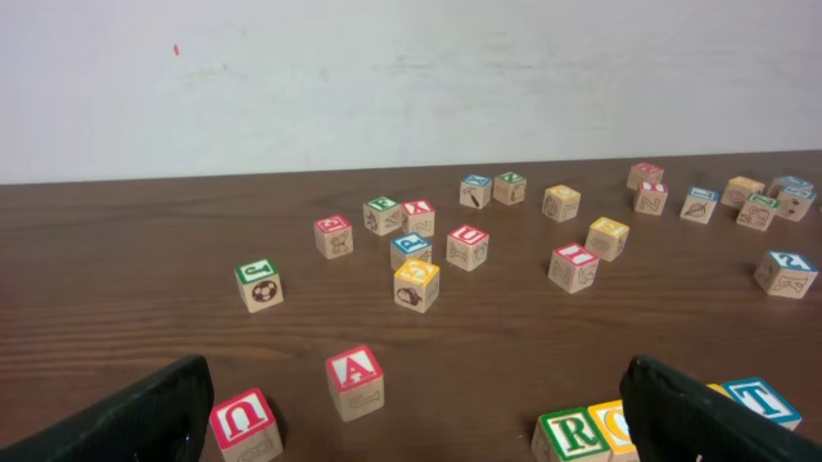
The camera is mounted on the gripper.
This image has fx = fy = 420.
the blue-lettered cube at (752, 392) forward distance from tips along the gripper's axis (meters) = 0.113
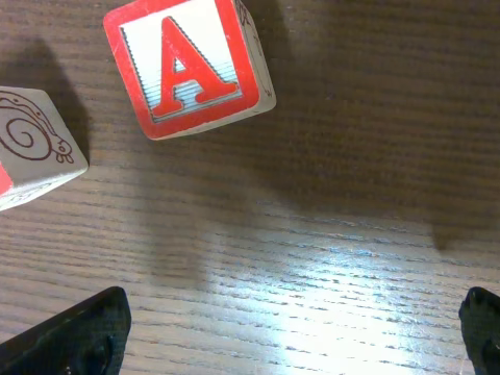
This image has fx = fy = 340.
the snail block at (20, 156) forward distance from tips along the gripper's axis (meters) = 0.015
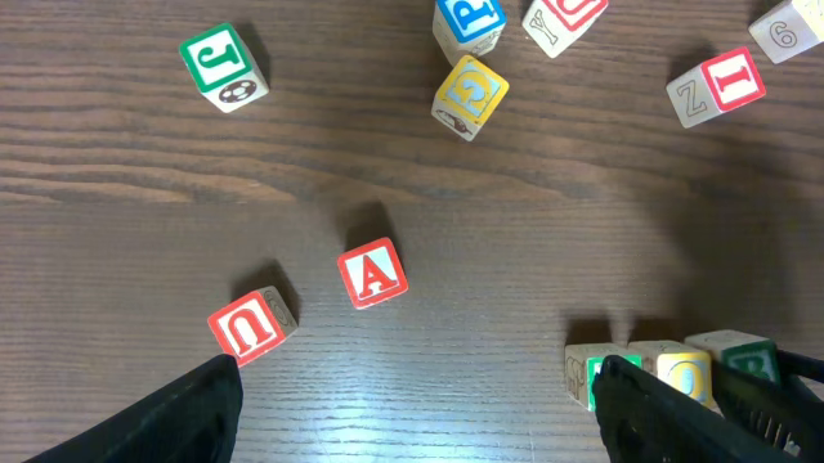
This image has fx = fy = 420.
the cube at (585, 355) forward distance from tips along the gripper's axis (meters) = 0.104
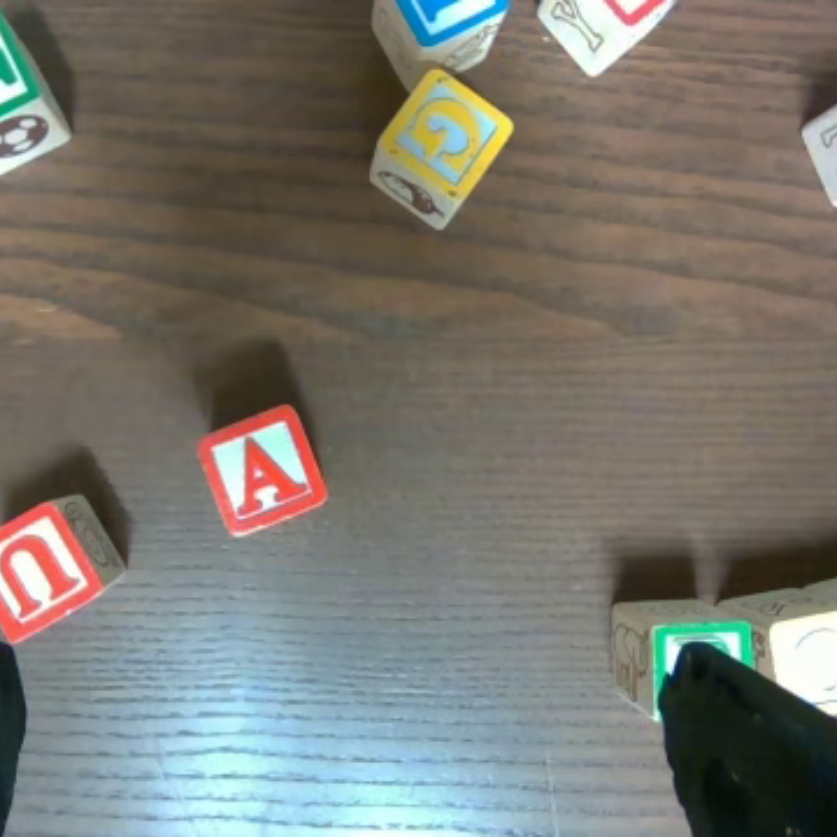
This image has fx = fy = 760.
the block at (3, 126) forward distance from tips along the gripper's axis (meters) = 0.165
